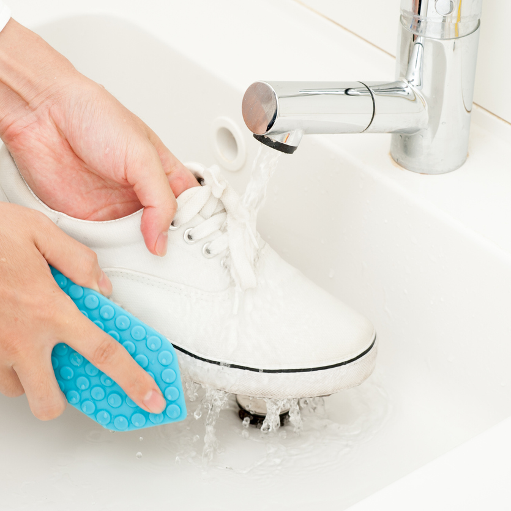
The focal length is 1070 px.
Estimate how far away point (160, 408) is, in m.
0.53
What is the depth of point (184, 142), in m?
0.71
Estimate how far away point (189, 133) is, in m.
0.70
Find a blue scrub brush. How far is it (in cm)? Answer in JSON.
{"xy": [104, 388], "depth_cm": 53.3}
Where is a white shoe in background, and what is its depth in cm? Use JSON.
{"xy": [205, 297], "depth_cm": 56.0}
